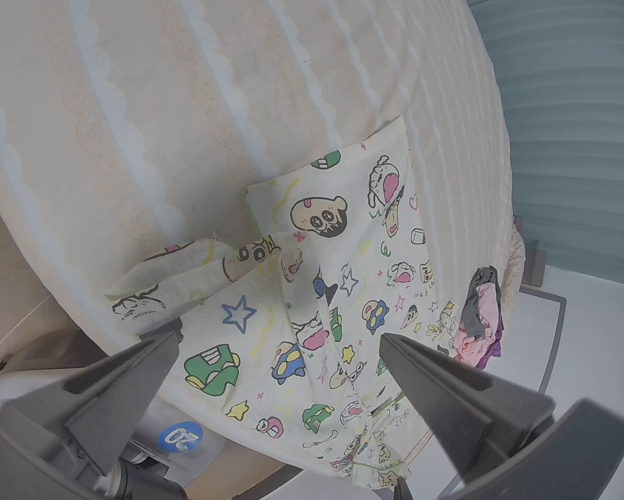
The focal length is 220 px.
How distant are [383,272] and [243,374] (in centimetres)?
18.4

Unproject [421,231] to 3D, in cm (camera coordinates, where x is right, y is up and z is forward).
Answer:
(15.3, 2.3, 29.5)

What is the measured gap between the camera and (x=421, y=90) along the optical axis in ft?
0.87

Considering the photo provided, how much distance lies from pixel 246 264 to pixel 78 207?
0.11 m

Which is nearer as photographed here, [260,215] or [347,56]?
[260,215]

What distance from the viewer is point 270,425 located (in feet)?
0.60

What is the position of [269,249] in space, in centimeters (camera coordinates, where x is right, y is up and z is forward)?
(-2.8, 0.0, 14.7)

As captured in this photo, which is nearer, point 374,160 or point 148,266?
point 148,266

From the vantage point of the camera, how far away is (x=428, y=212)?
316mm

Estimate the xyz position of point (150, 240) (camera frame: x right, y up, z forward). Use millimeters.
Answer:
(-98, 4, 112)

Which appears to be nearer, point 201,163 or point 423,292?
point 201,163

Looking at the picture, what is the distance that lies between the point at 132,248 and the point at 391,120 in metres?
0.28

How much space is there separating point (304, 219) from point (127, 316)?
140mm

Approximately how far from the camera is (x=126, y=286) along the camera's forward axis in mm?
98

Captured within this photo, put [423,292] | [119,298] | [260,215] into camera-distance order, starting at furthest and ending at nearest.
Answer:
[423,292]
[260,215]
[119,298]

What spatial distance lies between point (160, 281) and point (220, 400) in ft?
0.37

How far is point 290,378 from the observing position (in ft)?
0.62

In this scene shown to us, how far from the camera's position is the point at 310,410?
0.736 ft

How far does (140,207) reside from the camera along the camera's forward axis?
0.10 meters

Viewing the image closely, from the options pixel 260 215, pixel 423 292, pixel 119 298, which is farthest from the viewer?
pixel 423 292

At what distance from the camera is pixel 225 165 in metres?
0.13

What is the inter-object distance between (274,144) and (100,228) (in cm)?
13.1

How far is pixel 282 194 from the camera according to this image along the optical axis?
6.37 inches
